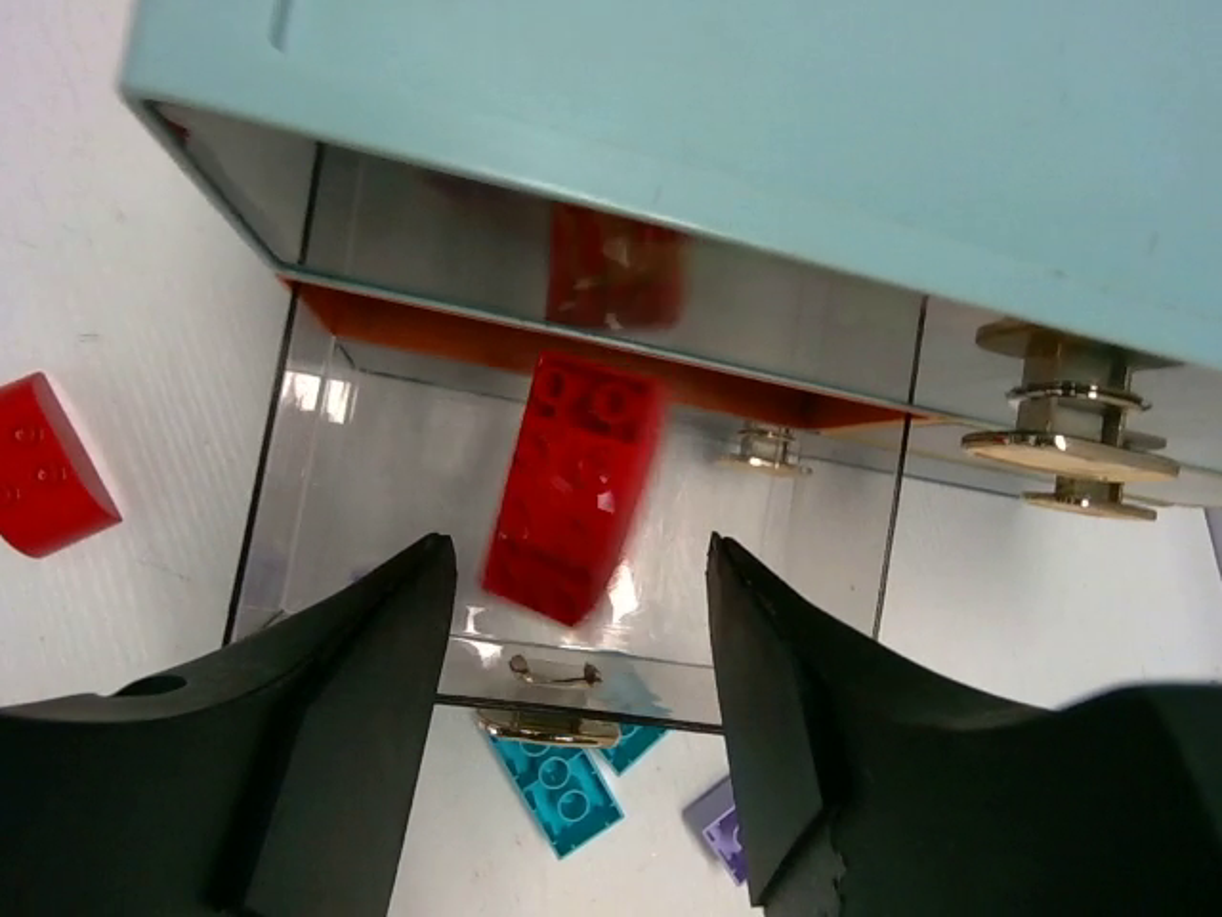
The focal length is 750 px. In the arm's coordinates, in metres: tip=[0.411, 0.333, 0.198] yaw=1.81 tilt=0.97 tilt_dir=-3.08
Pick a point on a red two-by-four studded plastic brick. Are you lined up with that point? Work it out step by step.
Red two-by-four studded plastic brick: pixel (592, 421)
Where the gripper would land if it went straight down: (564, 549)
Error right in the image ≈ 0.006 m
Error up in the image ≈ 0.028 m
Image right, in the arm's axes = (cos(yaw), sin(yaw)) = (cos(1.81), sin(1.81)) = (-0.237, 0.972)
Image up, in the arm's axes = (-sin(yaw), cos(yaw)) = (-0.972, -0.237)
Move = error right × image right + error up × image up = 0.006 × (-0.237, 0.972) + 0.028 × (-0.972, -0.237) = (-0.029, -0.001) m
New position = tip + move = (0.411, 0.333) + (-0.029, -0.001) = (0.382, 0.332) m
Length of the move = √((-0.029)² + (-0.001)²) = 0.029 m
Lined up (within 0.02 m)? 0.029 ≥ 0.02, so no
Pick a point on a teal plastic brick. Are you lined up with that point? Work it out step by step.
Teal plastic brick: pixel (558, 782)
Where the gripper would land if it went straight down: (564, 549)
Error right in the image ≈ 0.027 m
Error up in the image ≈ -0.101 m
Image right, in the arm's axes = (cos(yaw), sin(yaw)) = (cos(1.81), sin(1.81)) = (-0.237, 0.972)
Image up, in the arm's axes = (-sin(yaw), cos(yaw)) = (-0.972, -0.237)
Move = error right × image right + error up × image up = 0.027 × (-0.237, 0.972) + (-0.101) × (-0.972, -0.237) = (0.092, 0.050) m
New position = tip + move = (0.411, 0.333) + (0.092, 0.050) = (0.503, 0.383) m
Length of the move = √(0.092² + 0.050²) = 0.105 m
Lined up (within 0.02 m)? 0.105 ≥ 0.02, so no
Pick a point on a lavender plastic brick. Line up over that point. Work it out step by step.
Lavender plastic brick: pixel (711, 816)
Where the gripper would land if it went straight down: (564, 549)
Error right in the image ≈ 0.095 m
Error up in the image ≈ -0.122 m
Image right, in the arm's axes = (cos(yaw), sin(yaw)) = (cos(1.81), sin(1.81)) = (-0.237, 0.972)
Image up, in the arm's axes = (-sin(yaw), cos(yaw)) = (-0.972, -0.237)
Move = error right × image right + error up × image up = 0.095 × (-0.237, 0.972) + (-0.122) × (-0.972, -0.237) = (0.096, 0.121) m
New position = tip + move = (0.411, 0.333) + (0.096, 0.121) = (0.507, 0.454) m
Length of the move = √(0.096² + 0.121²) = 0.154 m
Lined up before moving (within 0.02 m)? 0.154 ≥ 0.02, so no
